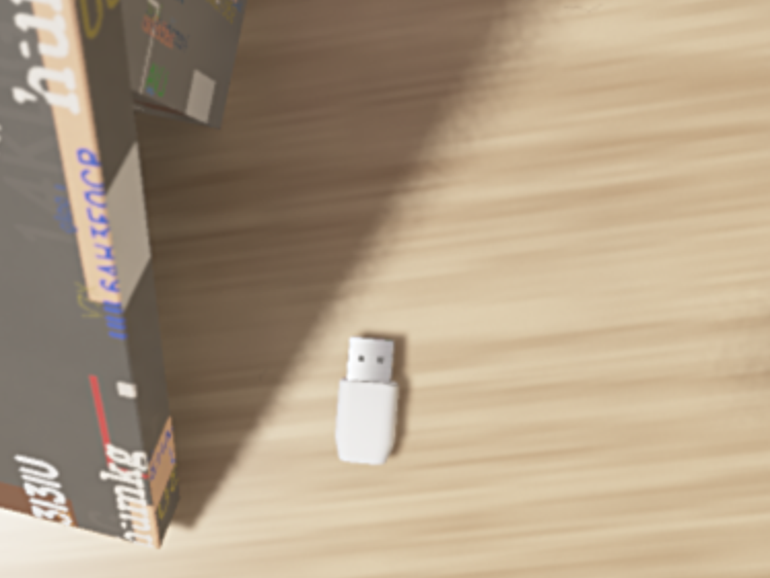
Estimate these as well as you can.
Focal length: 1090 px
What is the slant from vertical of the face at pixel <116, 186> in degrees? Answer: 0 deg
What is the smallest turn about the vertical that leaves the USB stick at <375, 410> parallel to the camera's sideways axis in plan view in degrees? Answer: 85 deg
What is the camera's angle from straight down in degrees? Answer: 5 deg
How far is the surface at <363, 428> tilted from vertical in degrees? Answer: 90 deg
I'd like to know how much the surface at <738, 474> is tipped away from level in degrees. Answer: 0 deg
